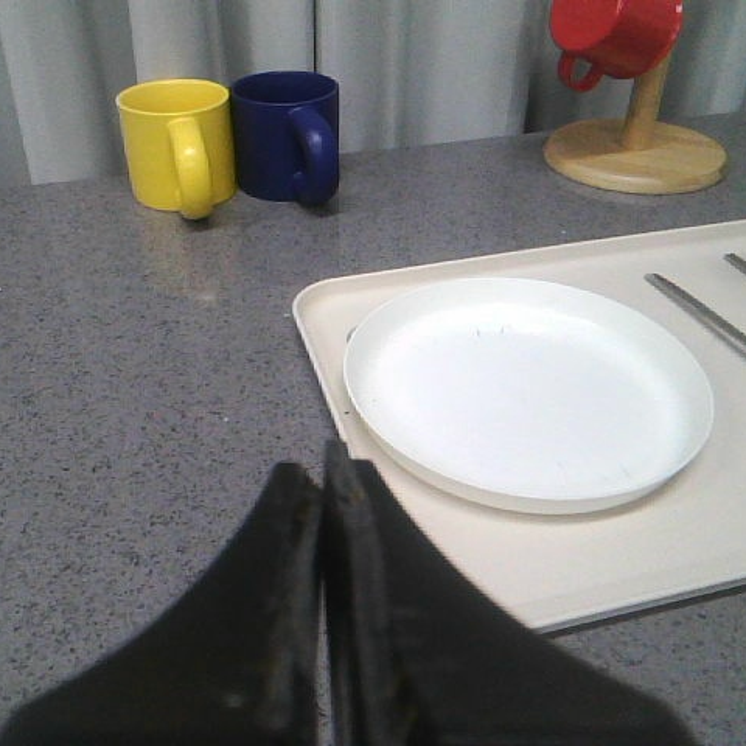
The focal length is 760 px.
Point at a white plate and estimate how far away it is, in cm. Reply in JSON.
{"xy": [524, 395], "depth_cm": 40.6}
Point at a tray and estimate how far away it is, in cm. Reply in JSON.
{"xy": [731, 524], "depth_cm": 33.5}
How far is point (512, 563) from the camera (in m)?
0.32
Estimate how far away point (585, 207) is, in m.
0.60
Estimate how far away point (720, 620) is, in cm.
29.8
